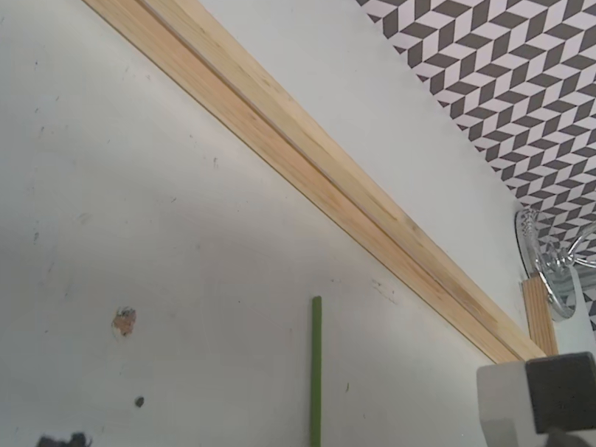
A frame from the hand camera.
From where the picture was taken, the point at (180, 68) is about 24.7 cm away.
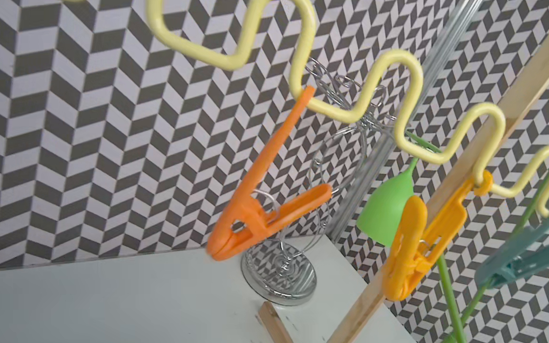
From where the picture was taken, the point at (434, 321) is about 61.4 cm away.
